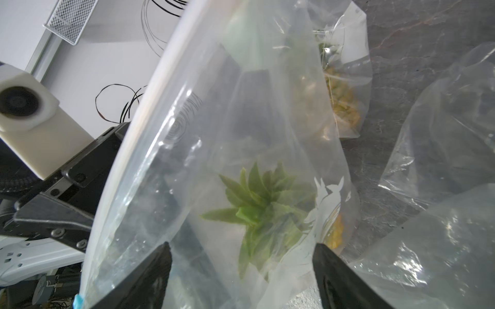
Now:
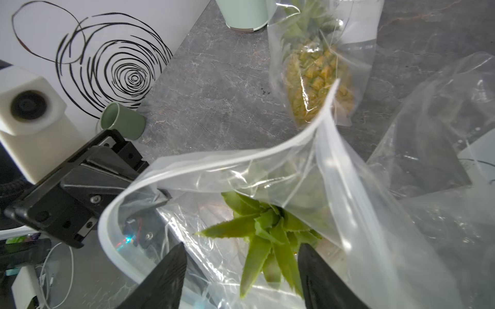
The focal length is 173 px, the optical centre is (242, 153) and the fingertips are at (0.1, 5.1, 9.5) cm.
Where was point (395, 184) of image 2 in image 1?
[423, 193]
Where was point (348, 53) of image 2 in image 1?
[344, 72]
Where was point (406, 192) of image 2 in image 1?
[437, 200]
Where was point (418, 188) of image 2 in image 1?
[450, 194]
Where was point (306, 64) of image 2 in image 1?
[304, 89]
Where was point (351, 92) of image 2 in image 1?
[353, 105]
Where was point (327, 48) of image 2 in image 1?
[320, 72]
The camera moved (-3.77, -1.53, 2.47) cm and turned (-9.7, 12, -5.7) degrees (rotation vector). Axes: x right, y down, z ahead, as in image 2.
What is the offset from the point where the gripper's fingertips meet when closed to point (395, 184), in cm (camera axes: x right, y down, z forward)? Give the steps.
Same point in image 1: (423, 193)
Lens distortion: small
Corrected for the turn = (423, 193) rotated by (9.7, -12, 5.7) degrees = (354, 172)
Disparity in x = 354 − 395 = -41 px
Pixels from centre = 354 − 242 = 112 px
Depth = (focal length × move right − pixels from centre × move ahead) ÷ disparity = (173 × (-3.77) − 112 × 2.47) ÷ (-41) = (-652.21 − 276.64) ÷ (-41) = -928.85 ÷ (-41) = 22.7 cm
Right of the camera ≈ 20.1 cm
Down from the camera ≈ 3.8 cm
From the fingertips = (right, down, depth) − fingertips = (20.1, 3.8, 22.7) − (0.1, 5.1, 9.5) = (20.0, -1.3, 13.2) cm
Would closing now pinch that exact spot? no
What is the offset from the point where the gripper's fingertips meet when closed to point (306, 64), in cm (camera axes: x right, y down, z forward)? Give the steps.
Same point in image 1: (304, 89)
Lens distortion: small
Corrected for the turn = (304, 89) rotated by (9.7, -12, 5.7) degrees = (276, 63)
Disparity in x = 276 − 306 = -30 px
Pixels from centre = 276 − 242 = 34 px
Depth = (focal length × move right − pixels from centre × move ahead) ÷ disparity = (173 × (-3.77) − 34 × 2.47) ÷ (-30) = (-652.21 − 83.98) ÷ (-30) = -736.19 ÷ (-30) = 24.5 cm
Right of the camera ≈ 9.2 cm
Down from the camera ≈ -11.8 cm
From the fingertips = (right, down, depth) − fingertips = (9.2, -11.8, 24.5) − (0.1, 5.1, 9.5) = (9.1, -16.9, 15.0) cm
Would closing now pinch that exact spot? no
